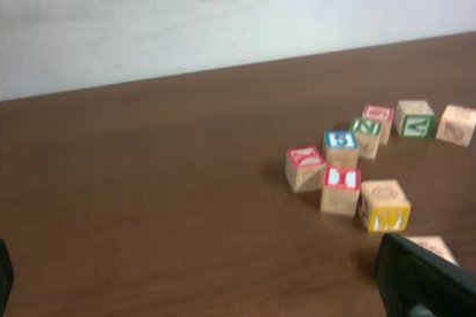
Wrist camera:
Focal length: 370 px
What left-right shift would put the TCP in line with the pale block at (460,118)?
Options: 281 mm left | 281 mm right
281 mm right
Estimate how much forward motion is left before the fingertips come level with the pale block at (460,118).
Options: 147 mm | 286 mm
286 mm
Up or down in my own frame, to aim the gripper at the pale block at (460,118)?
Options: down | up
down
